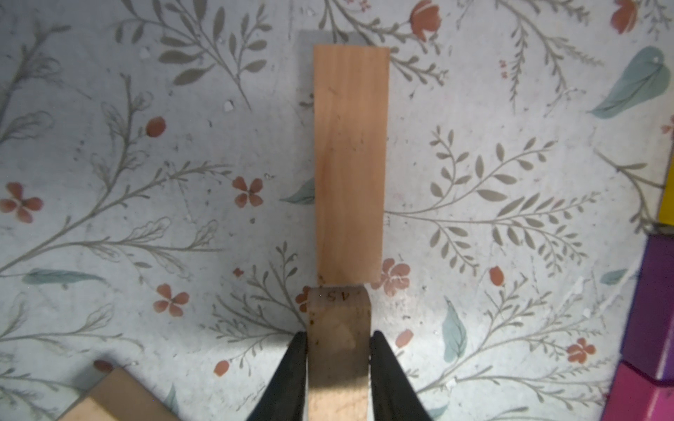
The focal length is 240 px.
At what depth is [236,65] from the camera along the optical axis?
0.270 ft

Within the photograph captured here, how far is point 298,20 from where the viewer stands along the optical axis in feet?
0.266

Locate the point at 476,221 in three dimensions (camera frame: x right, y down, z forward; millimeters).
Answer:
(58, 5, 99)

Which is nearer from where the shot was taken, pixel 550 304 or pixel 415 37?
pixel 415 37

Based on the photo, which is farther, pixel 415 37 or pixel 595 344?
pixel 595 344

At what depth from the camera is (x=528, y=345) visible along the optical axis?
112 millimetres

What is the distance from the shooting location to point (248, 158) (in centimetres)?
8.8

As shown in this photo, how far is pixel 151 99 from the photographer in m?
0.083

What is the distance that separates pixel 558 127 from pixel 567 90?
13 mm

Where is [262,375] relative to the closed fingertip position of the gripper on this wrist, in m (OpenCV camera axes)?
(-0.033, 0.019, 0.010)

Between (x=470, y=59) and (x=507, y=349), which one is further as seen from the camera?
(x=507, y=349)

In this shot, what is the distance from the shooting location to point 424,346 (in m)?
0.109

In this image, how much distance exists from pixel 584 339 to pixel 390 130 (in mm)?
134

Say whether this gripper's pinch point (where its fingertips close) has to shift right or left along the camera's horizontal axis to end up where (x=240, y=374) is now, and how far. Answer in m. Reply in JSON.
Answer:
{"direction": "left", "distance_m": 0.043}

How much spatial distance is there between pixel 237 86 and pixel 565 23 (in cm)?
12.2

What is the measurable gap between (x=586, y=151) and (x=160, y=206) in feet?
0.561

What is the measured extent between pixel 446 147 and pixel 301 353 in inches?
3.51

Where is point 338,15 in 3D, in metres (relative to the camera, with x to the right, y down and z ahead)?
(0.000, -0.063, 0.082)

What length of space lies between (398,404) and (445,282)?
0.055 meters

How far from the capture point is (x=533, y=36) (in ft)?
0.286

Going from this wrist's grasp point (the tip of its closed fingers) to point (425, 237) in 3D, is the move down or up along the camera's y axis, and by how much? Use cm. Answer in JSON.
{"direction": "up", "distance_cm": 4.0}

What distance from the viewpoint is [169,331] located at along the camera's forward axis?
9.8cm

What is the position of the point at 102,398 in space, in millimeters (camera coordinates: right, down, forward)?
(-89, 67, 89)

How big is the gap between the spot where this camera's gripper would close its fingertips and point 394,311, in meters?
0.028

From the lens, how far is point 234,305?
0.323 ft
